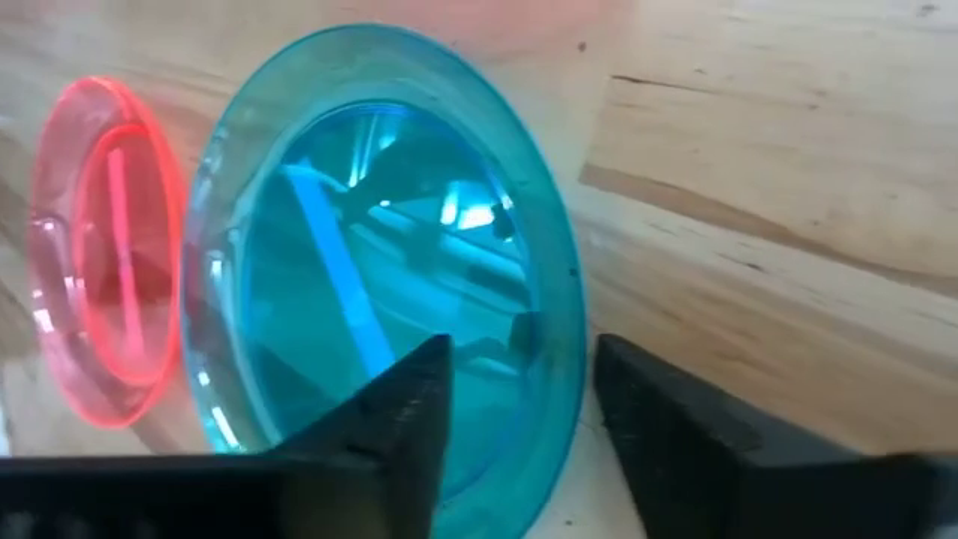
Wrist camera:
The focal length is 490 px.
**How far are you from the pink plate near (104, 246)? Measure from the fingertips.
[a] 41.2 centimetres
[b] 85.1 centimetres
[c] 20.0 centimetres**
[c] 20.0 centimetres

